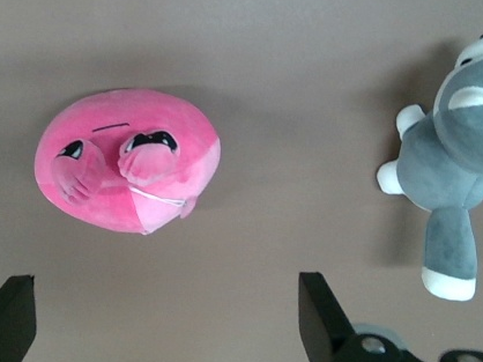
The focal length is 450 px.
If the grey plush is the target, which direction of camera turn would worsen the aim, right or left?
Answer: left
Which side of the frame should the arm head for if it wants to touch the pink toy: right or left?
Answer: left
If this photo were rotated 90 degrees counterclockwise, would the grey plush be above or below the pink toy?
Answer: above
